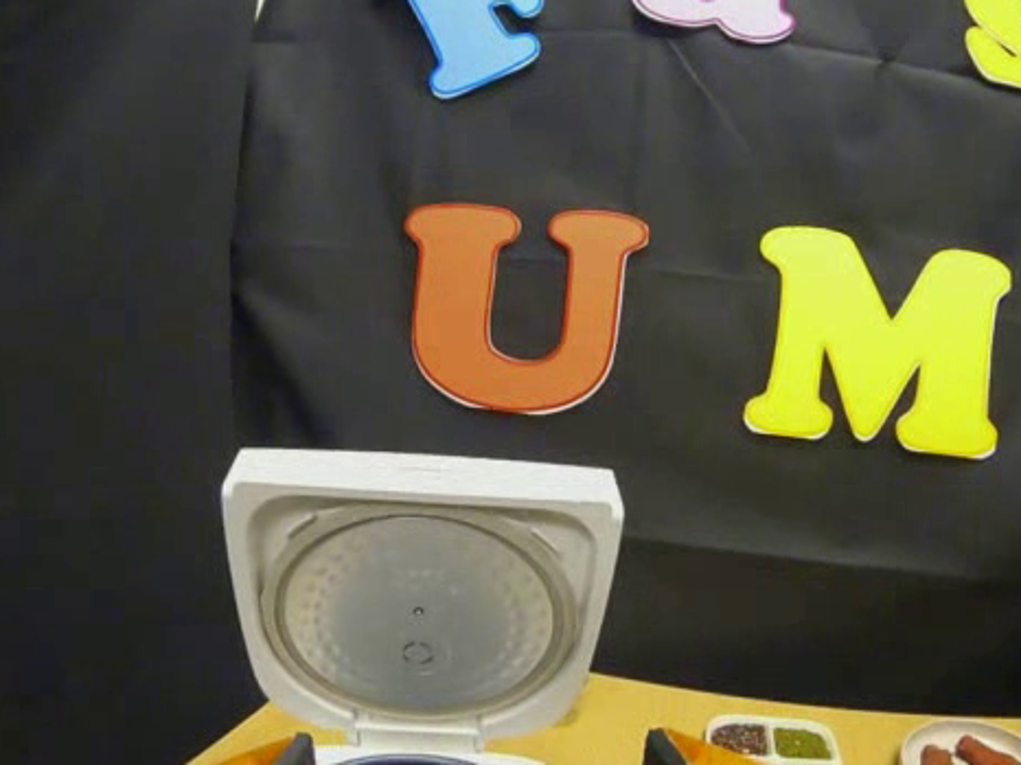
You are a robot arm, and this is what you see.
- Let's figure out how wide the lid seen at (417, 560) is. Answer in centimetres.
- 23.9 cm.
